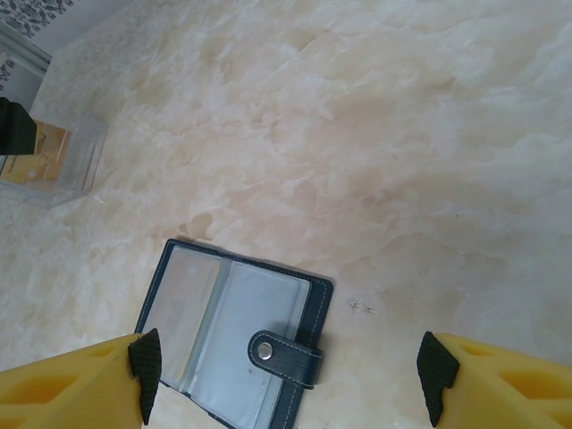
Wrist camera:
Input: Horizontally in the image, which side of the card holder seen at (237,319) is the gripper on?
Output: right
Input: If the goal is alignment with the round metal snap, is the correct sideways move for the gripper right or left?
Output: left
